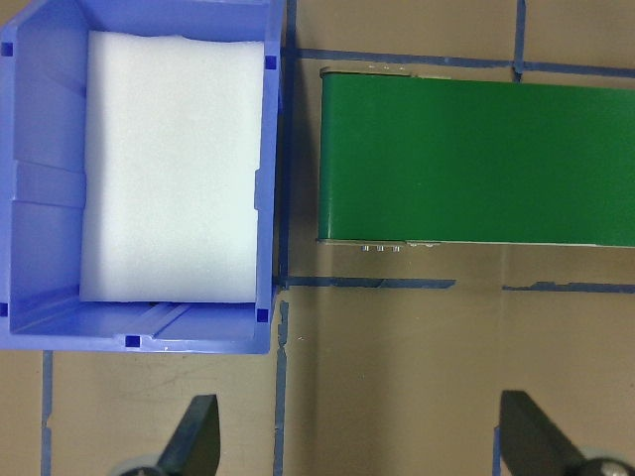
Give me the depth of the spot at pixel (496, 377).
I'd estimate 49.9cm.
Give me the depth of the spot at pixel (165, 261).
I'd estimate 44.4cm.
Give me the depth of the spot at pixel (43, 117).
I'd estimate 37.3cm.
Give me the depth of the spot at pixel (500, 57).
I'd estimate 48.8cm.
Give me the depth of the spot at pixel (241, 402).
I'd estimate 48.7cm.
